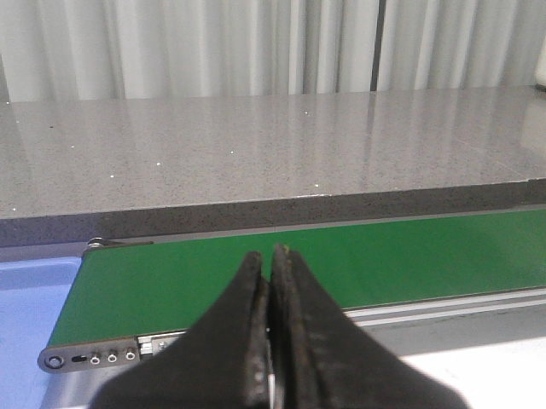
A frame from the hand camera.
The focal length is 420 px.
Between the spot at (327, 82) and the spot at (120, 152), the lens is nearest to the spot at (120, 152).
In the real scene, the spot at (124, 43) and the spot at (277, 353) are separated by 110 centimetres, point to point.
Of the spot at (458, 82) and the spot at (241, 256), the lower depth value goes to the spot at (241, 256).
